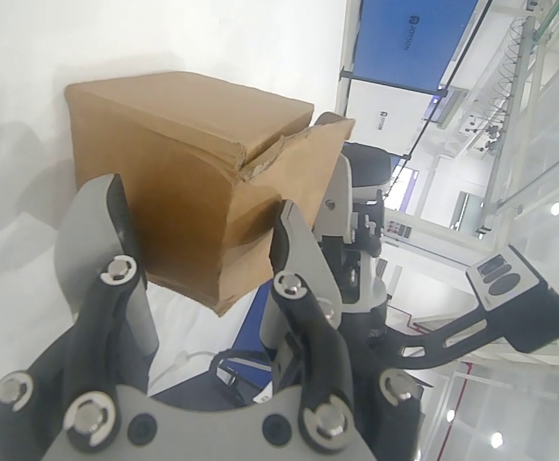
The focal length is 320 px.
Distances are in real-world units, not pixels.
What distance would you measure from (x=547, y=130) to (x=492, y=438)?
545.9cm

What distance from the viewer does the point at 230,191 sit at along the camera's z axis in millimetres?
98

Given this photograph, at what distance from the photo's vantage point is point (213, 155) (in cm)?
9.6

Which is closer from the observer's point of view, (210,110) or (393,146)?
(210,110)

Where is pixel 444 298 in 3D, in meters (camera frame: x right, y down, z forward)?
(3.571, 1.478, 7.802)

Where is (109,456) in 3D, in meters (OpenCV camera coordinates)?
(-0.029, 0.040, 0.052)

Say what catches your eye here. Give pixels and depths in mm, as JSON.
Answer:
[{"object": "carton", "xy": [172, 144], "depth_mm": 97}]

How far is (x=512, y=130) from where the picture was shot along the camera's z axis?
611.2 cm

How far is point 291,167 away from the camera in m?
0.125

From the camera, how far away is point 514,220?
7.046 metres

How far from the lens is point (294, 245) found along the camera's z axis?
0.109 metres

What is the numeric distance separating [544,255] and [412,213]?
90.75 inches

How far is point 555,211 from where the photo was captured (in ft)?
21.109

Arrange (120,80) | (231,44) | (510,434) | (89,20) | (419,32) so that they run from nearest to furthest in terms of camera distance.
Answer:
(89,20), (120,80), (231,44), (419,32), (510,434)

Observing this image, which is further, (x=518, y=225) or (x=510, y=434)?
(x=518, y=225)

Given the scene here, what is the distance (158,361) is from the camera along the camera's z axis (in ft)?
1.007

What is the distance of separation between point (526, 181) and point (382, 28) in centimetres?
475.2

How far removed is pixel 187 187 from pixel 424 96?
14.570 ft
